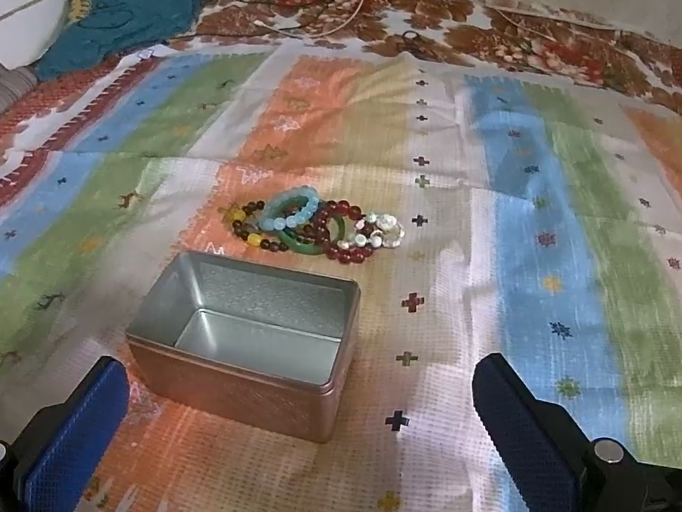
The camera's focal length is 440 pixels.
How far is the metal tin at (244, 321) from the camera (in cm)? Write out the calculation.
Real span ≈ 11.3 cm
Edges: (221, 415), (258, 264)
Span in pixels = √((258 − 221)² + (415 − 264)²) = 155 px
Depth = focal length × real span ÷ span in pixels = 440 × 11.3 ÷ 155 = 32.1 cm
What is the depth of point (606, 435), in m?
0.254
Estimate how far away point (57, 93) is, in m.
0.765
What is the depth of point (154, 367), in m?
0.275
